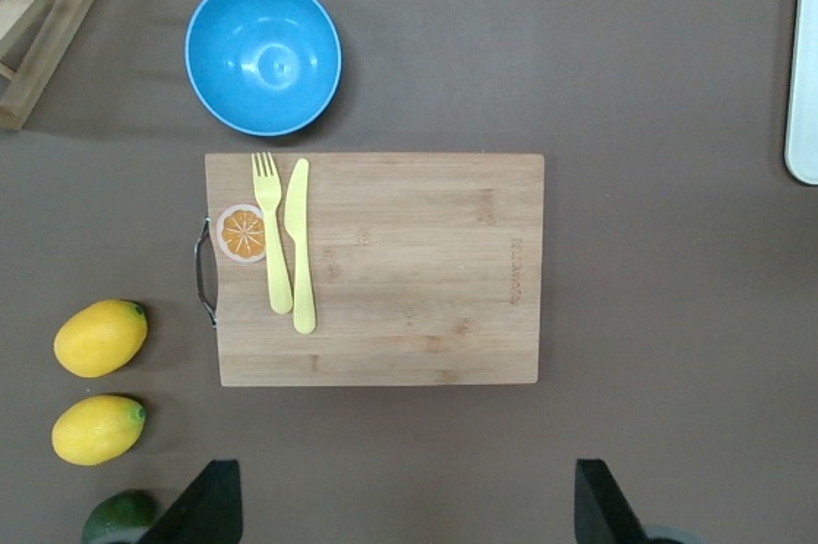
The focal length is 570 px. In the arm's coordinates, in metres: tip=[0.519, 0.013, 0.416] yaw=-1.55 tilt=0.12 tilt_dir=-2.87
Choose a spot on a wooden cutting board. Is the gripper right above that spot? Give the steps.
Wooden cutting board: pixel (426, 240)
Spot straight below the gripper: (422, 237)
Error right in the image: about 0.004 m
Error up in the image: about -0.003 m
Image right, in the arm's axes = (cos(yaw), sin(yaw)) = (cos(-1.55), sin(-1.55)) = (0.021, -1.000)
Image up, in the arm's axes = (-sin(yaw), cos(yaw)) = (1.000, 0.021)
Move = error right * image right + error up * image up = 0.004 * (0.021, -1.000) + (-0.003) * (1.000, 0.021) = (-0.003, -0.004) m
Target = tip + move = (0.519, 0.013) + (-0.003, -0.004) = (0.516, 0.009) m
Distance to move = sqrt((-0.003)^2 + (-0.004)^2) = 0.005 m
Lined up (within 0.02 m)? 0.005 < 0.02, so yes
